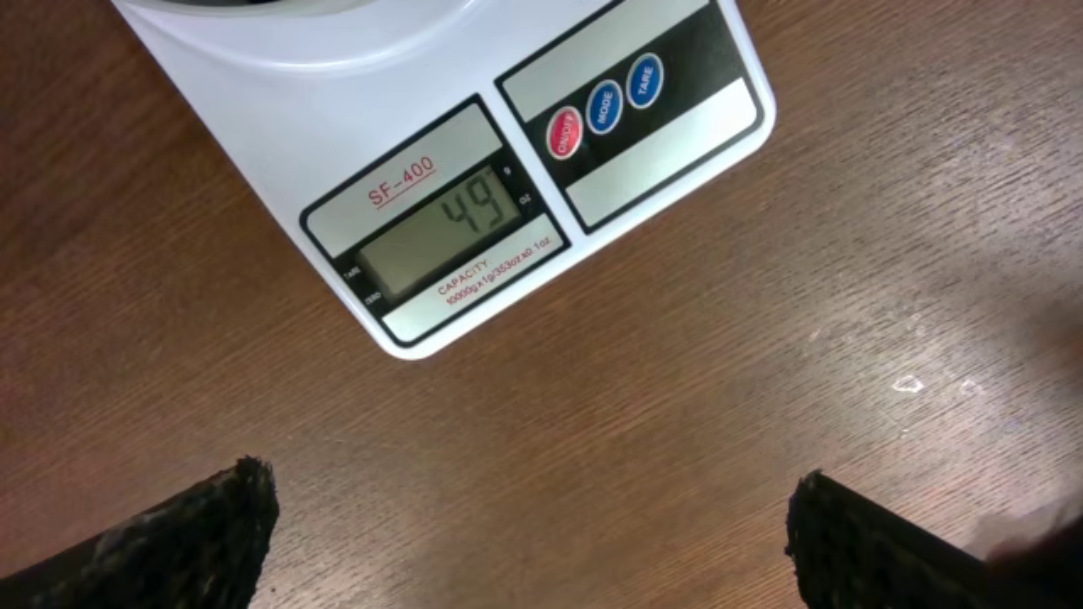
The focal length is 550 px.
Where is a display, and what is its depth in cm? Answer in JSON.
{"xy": [471, 210], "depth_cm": 17.5}
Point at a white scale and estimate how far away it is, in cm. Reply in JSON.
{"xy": [461, 136], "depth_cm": 16.7}
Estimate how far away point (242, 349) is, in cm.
20.2
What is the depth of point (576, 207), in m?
0.178
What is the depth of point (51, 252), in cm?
19.1
